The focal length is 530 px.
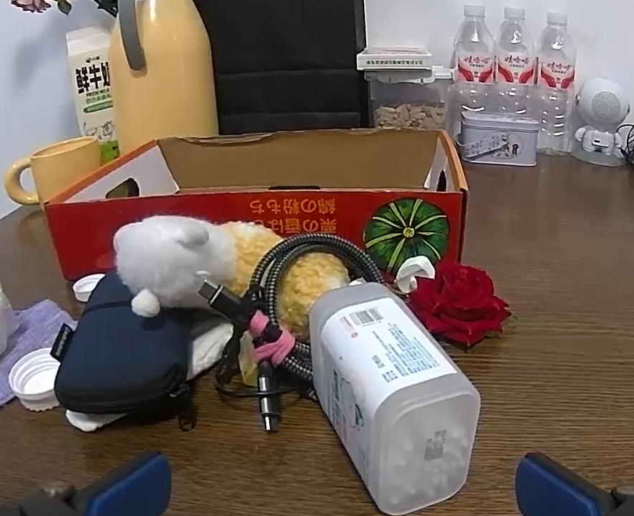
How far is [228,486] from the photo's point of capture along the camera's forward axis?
217 millimetres

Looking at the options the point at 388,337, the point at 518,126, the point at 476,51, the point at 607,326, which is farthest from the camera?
the point at 476,51

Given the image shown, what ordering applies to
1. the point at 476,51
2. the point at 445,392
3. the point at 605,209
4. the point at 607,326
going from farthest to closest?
the point at 476,51 → the point at 605,209 → the point at 607,326 → the point at 445,392

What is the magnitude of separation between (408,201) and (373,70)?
371 millimetres

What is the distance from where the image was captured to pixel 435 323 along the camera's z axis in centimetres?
30.4

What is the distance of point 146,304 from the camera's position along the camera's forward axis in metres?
0.260

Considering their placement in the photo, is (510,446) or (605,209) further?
(605,209)

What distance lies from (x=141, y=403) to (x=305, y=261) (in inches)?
4.55

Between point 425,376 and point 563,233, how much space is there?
13.87 inches

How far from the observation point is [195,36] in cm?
63.1

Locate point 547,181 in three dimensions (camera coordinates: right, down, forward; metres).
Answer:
(0.289, -0.104, 0.626)

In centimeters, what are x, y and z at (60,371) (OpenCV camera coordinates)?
(-13.2, 5.4, 24.4)

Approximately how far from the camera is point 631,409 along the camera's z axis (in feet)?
0.782

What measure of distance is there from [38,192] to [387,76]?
47.7 cm

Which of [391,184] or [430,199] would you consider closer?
[430,199]

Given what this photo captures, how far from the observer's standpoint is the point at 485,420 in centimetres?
24.4

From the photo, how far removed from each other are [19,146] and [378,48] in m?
0.760

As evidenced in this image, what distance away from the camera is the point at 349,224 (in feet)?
1.196

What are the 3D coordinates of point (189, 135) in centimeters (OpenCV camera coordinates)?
(-16.4, -16.0, 66.3)

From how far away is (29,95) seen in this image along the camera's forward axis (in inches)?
36.80

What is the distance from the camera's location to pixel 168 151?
1.962ft

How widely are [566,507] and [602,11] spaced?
0.840 metres
